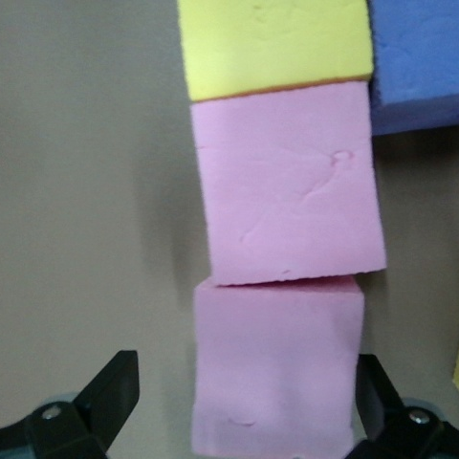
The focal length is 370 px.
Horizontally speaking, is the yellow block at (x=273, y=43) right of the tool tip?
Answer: Yes.
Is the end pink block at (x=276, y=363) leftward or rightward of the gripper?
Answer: Right.
